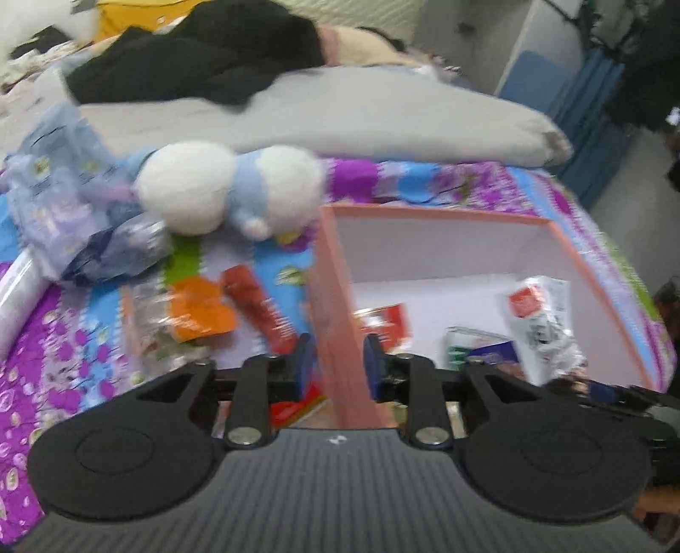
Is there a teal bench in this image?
Nope
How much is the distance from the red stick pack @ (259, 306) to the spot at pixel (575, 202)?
Approximately 0.941 m
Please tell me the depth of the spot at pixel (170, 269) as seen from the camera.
Approximately 0.329 m
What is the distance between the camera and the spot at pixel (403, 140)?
Approximately 0.539 m
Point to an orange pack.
(200, 311)
